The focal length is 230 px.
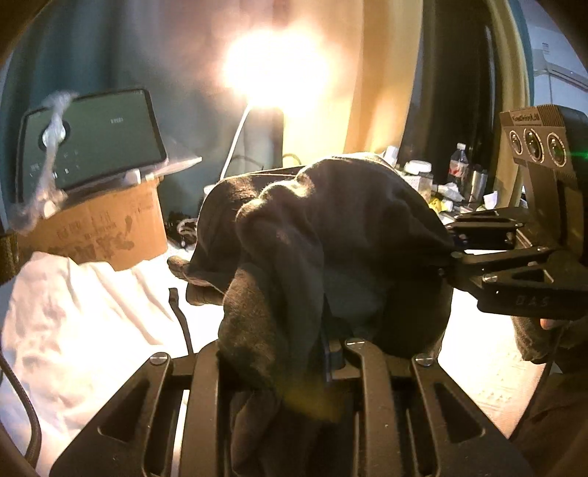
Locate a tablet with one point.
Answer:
(92, 139)

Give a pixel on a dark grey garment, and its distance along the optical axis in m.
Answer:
(323, 235), 0.109 m

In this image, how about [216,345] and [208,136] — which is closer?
[216,345]

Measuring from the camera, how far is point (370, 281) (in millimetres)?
125

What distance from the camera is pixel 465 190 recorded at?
0.615 metres

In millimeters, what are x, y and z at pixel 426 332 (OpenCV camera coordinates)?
(83, 56, 114)

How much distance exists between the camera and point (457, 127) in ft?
2.732

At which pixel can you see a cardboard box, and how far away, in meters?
(107, 228), 0.230 meters

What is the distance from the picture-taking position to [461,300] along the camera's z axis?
27.7 cm

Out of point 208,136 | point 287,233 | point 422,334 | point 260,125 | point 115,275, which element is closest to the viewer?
point 287,233

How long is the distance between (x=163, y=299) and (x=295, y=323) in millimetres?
194

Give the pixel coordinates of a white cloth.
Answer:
[74, 323]

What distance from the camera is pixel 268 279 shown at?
8.7cm

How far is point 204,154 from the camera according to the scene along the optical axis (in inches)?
15.25

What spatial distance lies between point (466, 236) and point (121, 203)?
373 mm

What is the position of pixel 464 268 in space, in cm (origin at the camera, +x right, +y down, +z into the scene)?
(9.0, 1.3, 9.2)

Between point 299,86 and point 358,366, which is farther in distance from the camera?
point 299,86

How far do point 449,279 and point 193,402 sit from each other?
5.29 inches

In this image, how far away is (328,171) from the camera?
0.108m

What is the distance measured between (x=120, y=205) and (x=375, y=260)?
307 mm

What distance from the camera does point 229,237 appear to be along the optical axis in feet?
0.359
